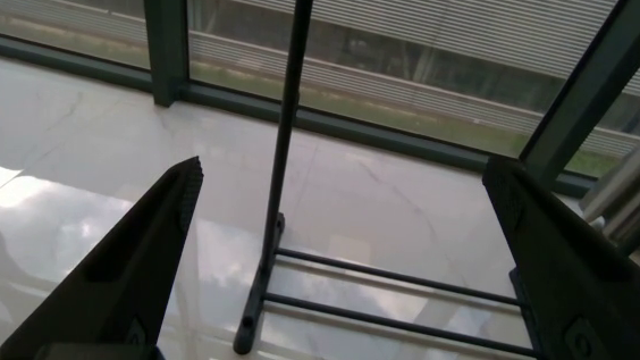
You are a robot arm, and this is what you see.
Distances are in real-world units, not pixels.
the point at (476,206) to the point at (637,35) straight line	2.3 feet
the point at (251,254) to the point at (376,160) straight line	2.2 feet
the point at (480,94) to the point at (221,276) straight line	3.8 feet
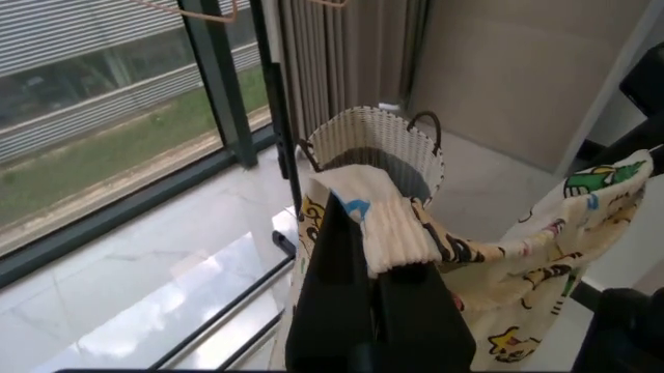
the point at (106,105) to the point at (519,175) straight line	5.8 feet
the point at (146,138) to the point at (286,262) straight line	2.6 feet
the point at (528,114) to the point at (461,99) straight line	1.1 feet
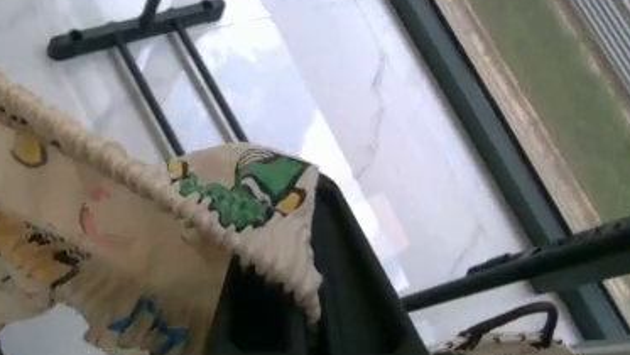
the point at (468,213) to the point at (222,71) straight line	2.4 feet
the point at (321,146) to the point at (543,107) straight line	1.9 feet
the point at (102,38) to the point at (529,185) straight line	3.7 feet
